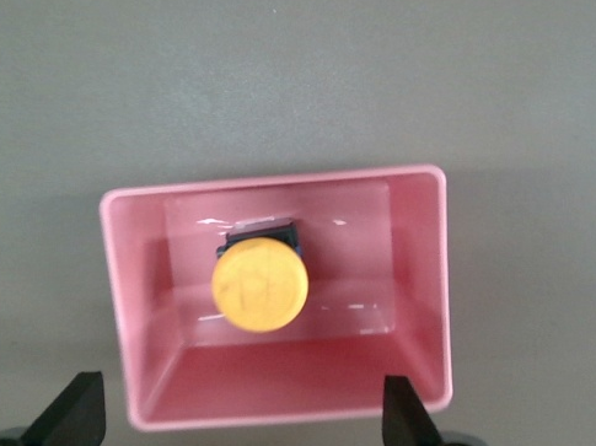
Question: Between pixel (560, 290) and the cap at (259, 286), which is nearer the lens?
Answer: The cap at (259, 286)

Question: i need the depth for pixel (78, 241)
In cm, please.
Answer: 26.3 cm

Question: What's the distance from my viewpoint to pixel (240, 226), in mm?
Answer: 263 mm

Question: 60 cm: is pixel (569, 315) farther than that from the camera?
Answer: No

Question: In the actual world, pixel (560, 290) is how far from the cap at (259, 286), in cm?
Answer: 19.0 cm

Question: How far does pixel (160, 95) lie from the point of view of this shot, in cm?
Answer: 25.3 cm

